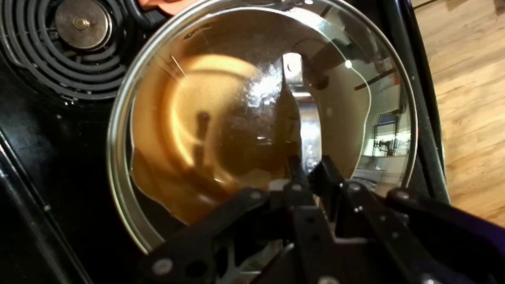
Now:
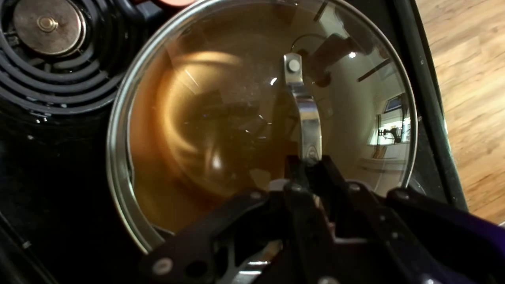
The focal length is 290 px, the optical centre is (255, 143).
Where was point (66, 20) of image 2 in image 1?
[96, 20]
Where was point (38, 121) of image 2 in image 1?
[66, 103]
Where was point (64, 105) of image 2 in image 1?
[89, 92]
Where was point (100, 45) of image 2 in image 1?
[122, 43]
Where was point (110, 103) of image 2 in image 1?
hidden
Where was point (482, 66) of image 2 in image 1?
out of view
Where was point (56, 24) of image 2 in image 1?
[88, 24]
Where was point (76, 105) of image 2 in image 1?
[98, 92]
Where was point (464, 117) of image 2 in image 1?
[489, 140]
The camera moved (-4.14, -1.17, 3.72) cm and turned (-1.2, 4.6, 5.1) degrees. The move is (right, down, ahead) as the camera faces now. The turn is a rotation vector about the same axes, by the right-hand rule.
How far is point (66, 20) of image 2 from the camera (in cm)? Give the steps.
In image 1: (96, 20)
Lens distortion: small
With the camera's turn undone = (96, 20) rotated by (1.2, -4.6, -5.1) degrees = (51, 23)
Disparity in x = 51 − 66 = -15 px
Pixels from centre = 51 − 255 = -204 px
Depth = (focal length × move right − pixels from centre × move ahead) ÷ disparity = (290 × (-4.14) − (-204) × 3.72) ÷ (-15) = (-1200.6 − (-758.88)) ÷ (-15) = -441.72 ÷ (-15) = 29.4 cm
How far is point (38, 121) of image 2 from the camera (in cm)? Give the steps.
In image 1: (66, 103)
Lens distortion: small
With the camera's turn undone = (66, 103) rotated by (1.2, -4.6, -5.1) degrees = (27, 113)
Disparity in x = 27 − 38 = -11 px
Pixels from centre = 27 − 255 = -228 px
Depth = (focal length × move right − pixels from centre × move ahead) ÷ disparity = (290 × (-4.14) − (-228) × 3.72) ÷ (-11) = (-1200.6 − (-848.16)) ÷ (-11) = -352.44 ÷ (-11) = 32.0 cm
